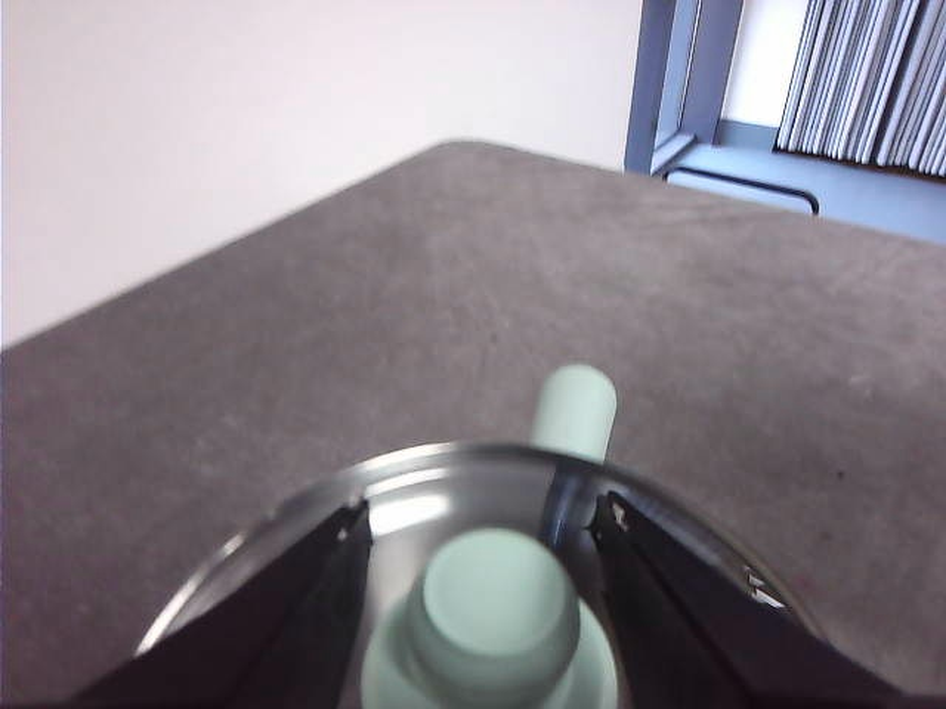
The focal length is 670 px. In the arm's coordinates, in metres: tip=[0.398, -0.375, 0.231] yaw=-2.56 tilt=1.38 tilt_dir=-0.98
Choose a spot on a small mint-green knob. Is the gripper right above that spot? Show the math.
Small mint-green knob: at (494, 600)
Spot straight below the gripper: (491, 548)
Gap right in the image ≈ 0.000 m
Gap up in the image ≈ -0.011 m
Image right, in the arm's axes = (cos(yaw), sin(yaw)) = (cos(-2.56), sin(-2.56)) = (-0.836, -0.549)
Image up, in the arm's axes = (-sin(yaw), cos(yaw)) = (0.549, -0.836)
Move = gap right × image right + gap up × image up = 0.000 × (-0.836, -0.549) + (-0.011) × (0.549, -0.836) = (-0.006, 0.009) m
Target = tip + move = (0.398, -0.375) + (-0.006, 0.009) = (0.392, -0.366) m
Length of the move = √((-0.006)² + 0.009²) = 0.011 m
Lined up (within 0.02 m)? 0.011 < 0.02, so yes
